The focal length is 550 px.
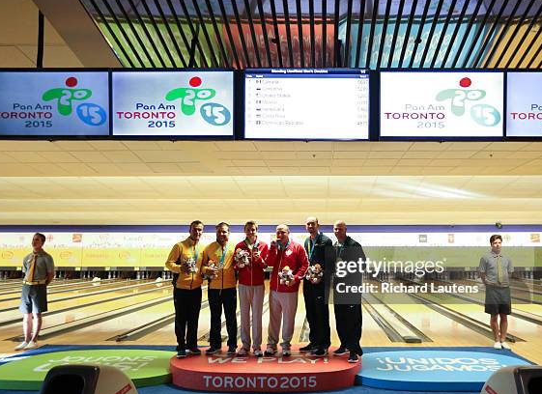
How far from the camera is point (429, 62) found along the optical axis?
15.7 feet

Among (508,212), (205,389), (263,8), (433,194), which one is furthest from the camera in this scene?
(508,212)

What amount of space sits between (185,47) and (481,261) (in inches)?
164

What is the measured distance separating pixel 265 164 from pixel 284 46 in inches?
158

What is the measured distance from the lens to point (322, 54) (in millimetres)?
4486

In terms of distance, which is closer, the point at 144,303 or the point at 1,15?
the point at 1,15

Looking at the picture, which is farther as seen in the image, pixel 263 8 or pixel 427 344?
pixel 427 344

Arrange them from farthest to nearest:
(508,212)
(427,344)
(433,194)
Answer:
1. (508,212)
2. (433,194)
3. (427,344)

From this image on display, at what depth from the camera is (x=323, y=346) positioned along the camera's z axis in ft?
16.4

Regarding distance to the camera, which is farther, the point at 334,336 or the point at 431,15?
the point at 334,336

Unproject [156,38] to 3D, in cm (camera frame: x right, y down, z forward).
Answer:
(-90, -124, 431)

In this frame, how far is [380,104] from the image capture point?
3947mm

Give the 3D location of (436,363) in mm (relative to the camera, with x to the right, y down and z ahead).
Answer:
(1521, 1534, 5056)

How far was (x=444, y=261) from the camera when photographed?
19.6 feet

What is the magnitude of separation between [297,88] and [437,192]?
813 centimetres

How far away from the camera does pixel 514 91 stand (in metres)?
3.96

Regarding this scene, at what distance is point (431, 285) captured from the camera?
527 centimetres

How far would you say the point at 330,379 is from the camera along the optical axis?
438cm

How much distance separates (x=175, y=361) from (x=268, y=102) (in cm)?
239

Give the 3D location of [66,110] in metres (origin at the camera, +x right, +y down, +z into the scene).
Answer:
(-1.47, -0.62, 3.97)

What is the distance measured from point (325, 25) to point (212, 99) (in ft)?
3.12

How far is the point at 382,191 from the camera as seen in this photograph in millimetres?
11312

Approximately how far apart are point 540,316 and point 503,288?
4.62 meters
